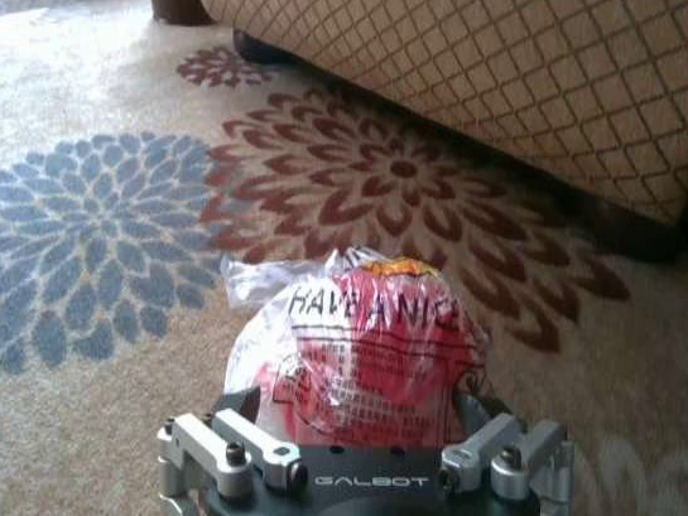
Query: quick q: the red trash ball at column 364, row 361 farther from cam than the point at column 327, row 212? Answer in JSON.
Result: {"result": false}
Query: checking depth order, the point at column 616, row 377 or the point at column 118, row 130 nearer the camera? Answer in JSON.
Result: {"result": "point at column 616, row 377"}
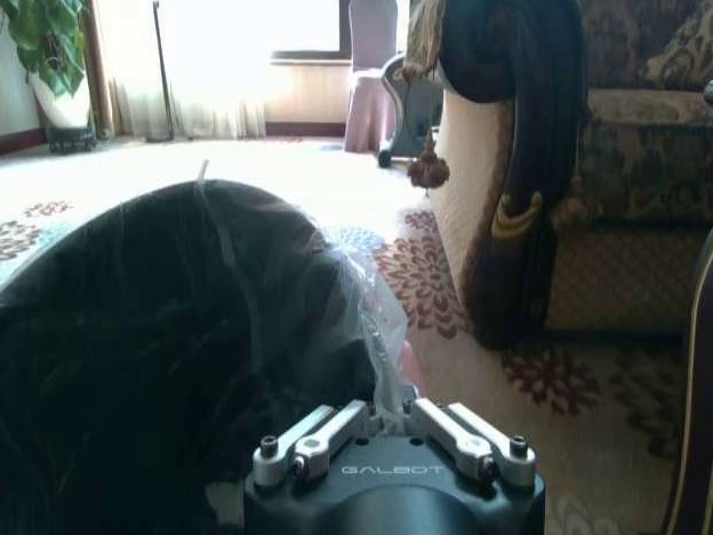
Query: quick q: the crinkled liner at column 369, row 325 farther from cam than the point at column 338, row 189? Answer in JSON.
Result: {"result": false}
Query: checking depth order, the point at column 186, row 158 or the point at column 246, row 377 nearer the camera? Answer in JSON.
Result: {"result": "point at column 246, row 377"}
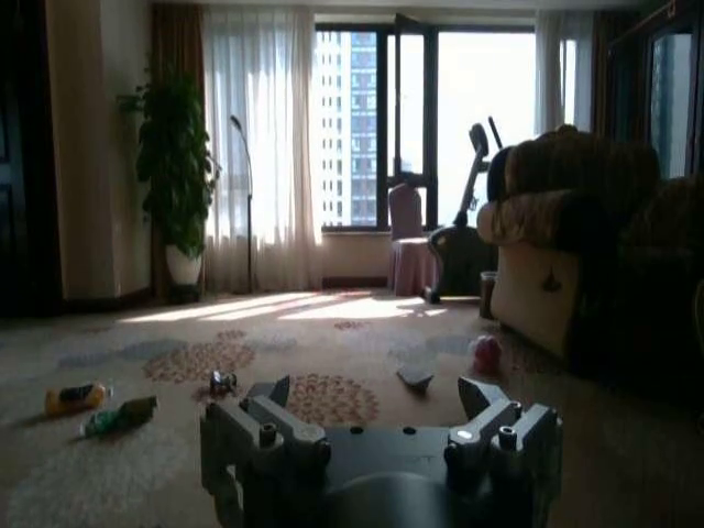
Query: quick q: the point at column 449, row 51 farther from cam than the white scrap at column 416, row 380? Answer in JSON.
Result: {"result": true}
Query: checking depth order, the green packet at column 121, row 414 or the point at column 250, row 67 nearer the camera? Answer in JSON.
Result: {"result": "green packet at column 121, row 414"}
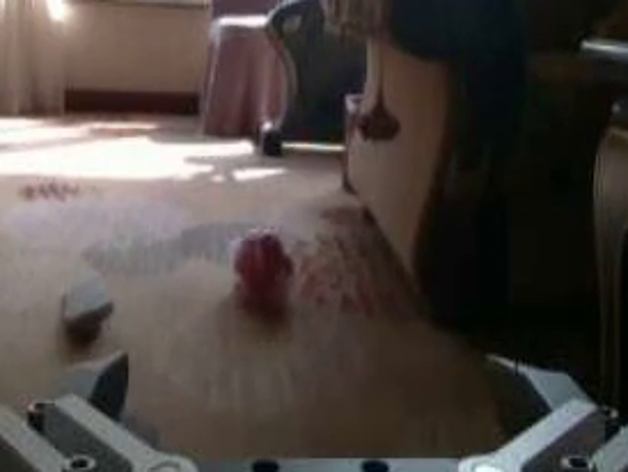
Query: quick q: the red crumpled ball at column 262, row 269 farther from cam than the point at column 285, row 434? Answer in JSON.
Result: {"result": true}
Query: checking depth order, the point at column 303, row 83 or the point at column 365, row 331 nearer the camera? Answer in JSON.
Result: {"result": "point at column 365, row 331"}
